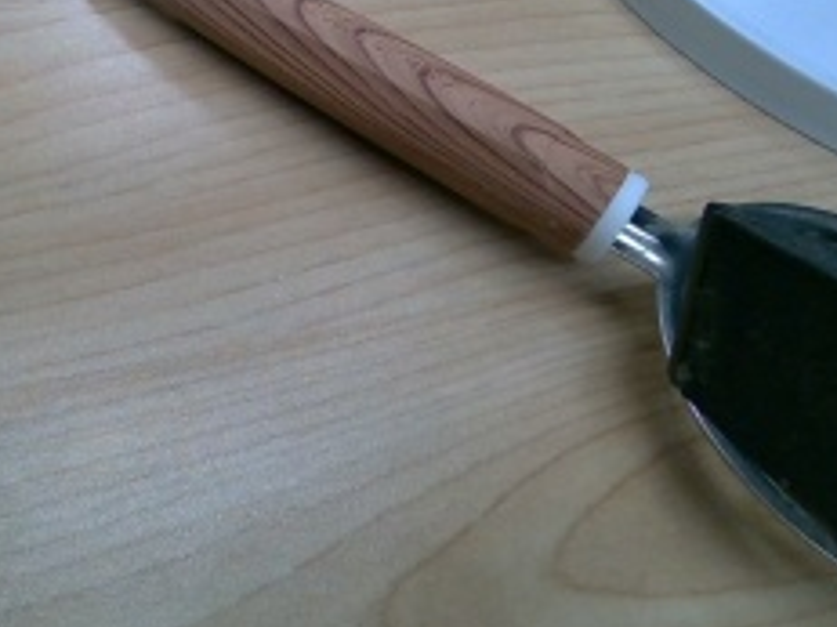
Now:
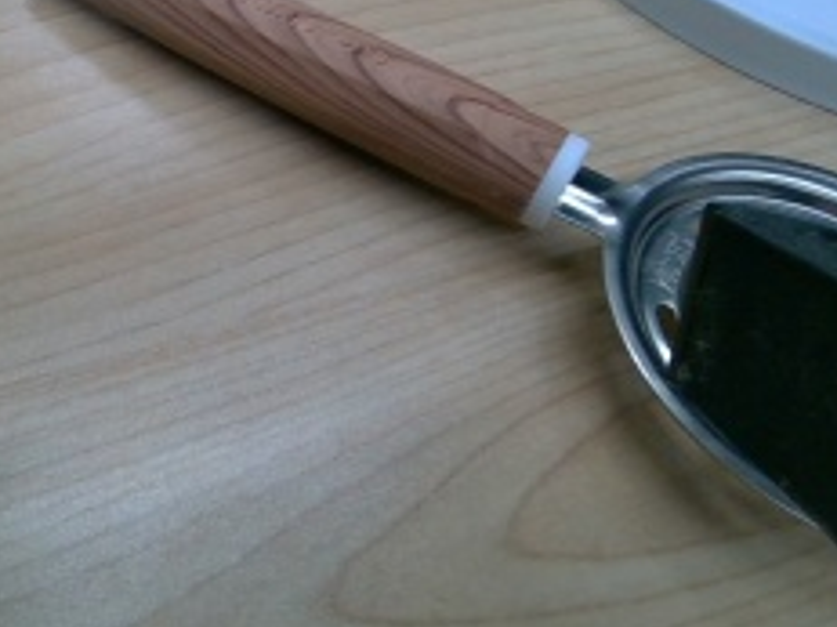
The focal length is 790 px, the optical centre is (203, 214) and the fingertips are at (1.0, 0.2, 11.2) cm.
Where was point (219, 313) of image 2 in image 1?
[272, 322]
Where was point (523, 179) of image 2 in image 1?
[583, 212]
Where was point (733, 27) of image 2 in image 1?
[780, 78]
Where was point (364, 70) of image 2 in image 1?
[429, 91]
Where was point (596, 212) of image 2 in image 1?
[647, 249]
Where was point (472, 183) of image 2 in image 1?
[530, 212]
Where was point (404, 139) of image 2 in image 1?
[464, 162]
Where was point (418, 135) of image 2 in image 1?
[479, 160]
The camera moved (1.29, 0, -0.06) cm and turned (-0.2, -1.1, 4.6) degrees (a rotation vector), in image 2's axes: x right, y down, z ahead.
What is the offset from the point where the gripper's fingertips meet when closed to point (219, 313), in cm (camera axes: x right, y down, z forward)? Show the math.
Match in image 1: (272, 322)
Lens distortion: small
Corrected for the turn = (272, 322) rotated by (0.2, 1.1, -4.6) degrees = (296, 313)
Parallax in x = 296 - 219 = 77 px
Pixels from centre = 296 - 203 = 93 px
Depth = (focal length × move right - pixels from centre × move ahead) / parallax = (790 × 1.29 - 93 × (-0.06)) / 77 = (1019.1 - (-5.58)) / 77 = 1024.68 / 77 = 13.3 cm
Right of the camera = (x - centre x) × depth / focal length = (219 - 203) × 13.3 / 790 = 0.3 cm
Down from the camera = (y - centre y) × depth / focal length = (313 - 214) × 13.3 / 790 = 1.7 cm
Offset = (right, down, depth) - fingertips = (0.3, 1.7, 13.3) - (1.0, 0.2, 11.2) = (-0.7, 1.5, 2.1) cm
Is that point where the fingertips would close? no
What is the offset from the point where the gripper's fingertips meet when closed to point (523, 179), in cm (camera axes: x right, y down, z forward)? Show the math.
Match in image 1: (583, 212)
Lens distortion: small
Corrected for the turn = (583, 212) rotated by (0.2, 1.1, -4.6) degrees = (600, 178)
Parallax in x = 600 - 523 = 77 px
Pixels from centre = 600 - 203 = 397 px
Depth = (focal length × move right - pixels from centre × move ahead) / parallax = (790 × 1.29 - 397 × (-0.06)) / 77 = (1019.1 - (-23.82)) / 77 = 1042.92 / 77 = 13.5 cm
Right of the camera = (x - centre x) × depth / focal length = (523 - 203) × 13.5 / 790 = 5.5 cm
Down from the camera = (y - centre y) × depth / focal length = (179 - 214) × 13.5 / 790 = -0.6 cm
Offset = (right, down, depth) - fingertips = (5.5, -0.6, 13.5) - (1.0, 0.2, 11.2) = (4.5, -0.8, 2.3) cm
Is that point where the fingertips would close? no
